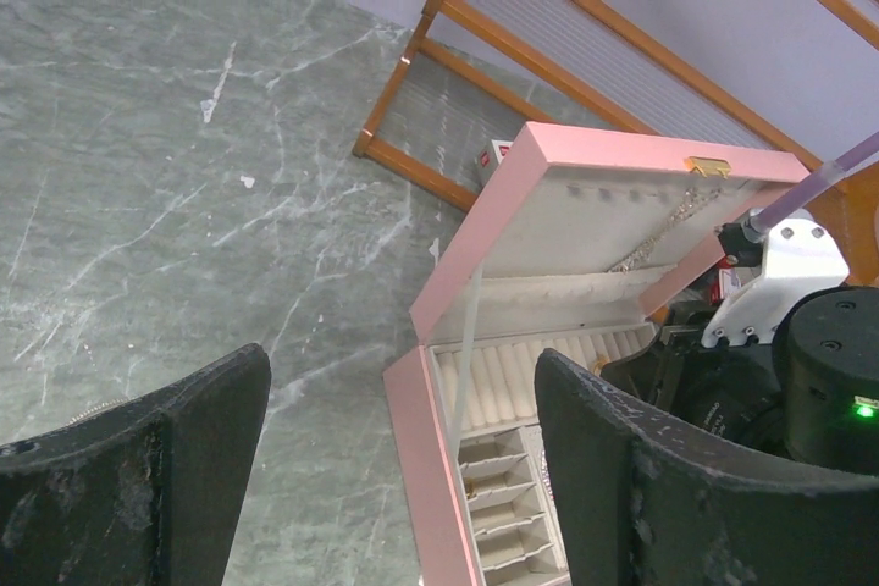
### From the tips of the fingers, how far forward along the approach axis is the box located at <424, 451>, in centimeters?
6.7 cm

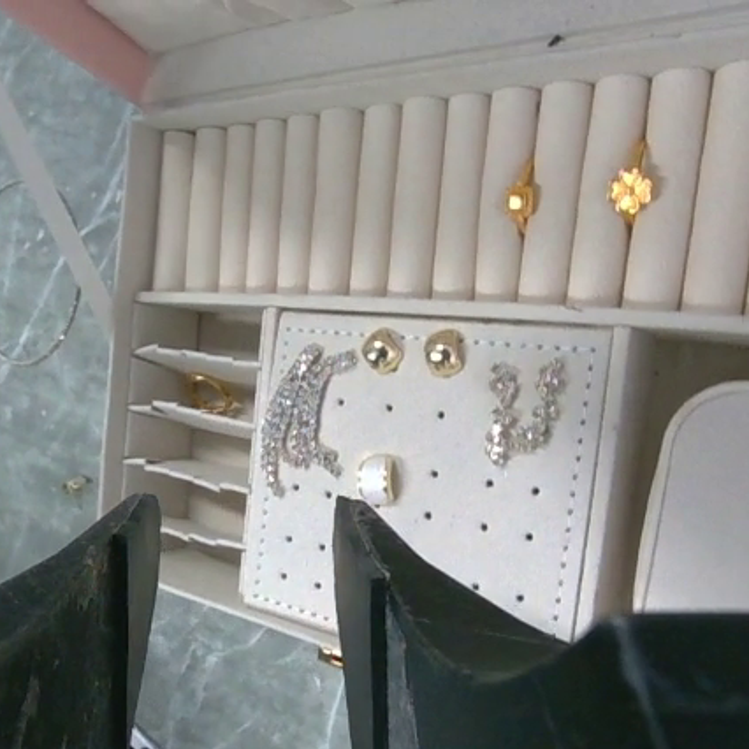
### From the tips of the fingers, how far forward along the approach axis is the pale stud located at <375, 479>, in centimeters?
4.7 cm

